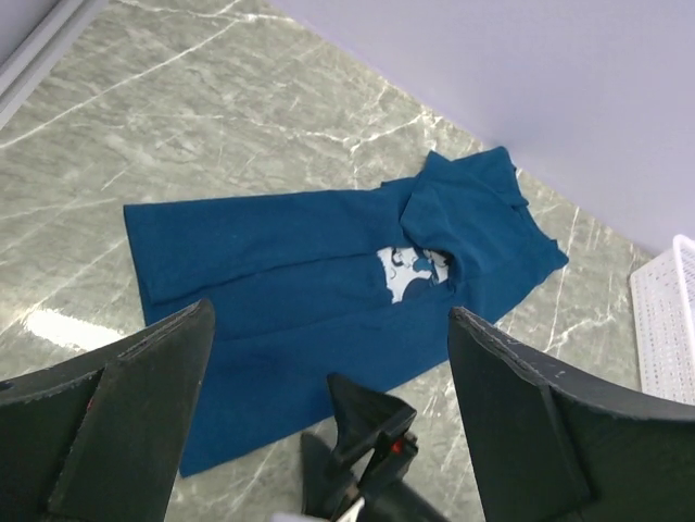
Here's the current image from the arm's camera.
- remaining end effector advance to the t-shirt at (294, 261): 21.3 cm
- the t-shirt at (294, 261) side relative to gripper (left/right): Left
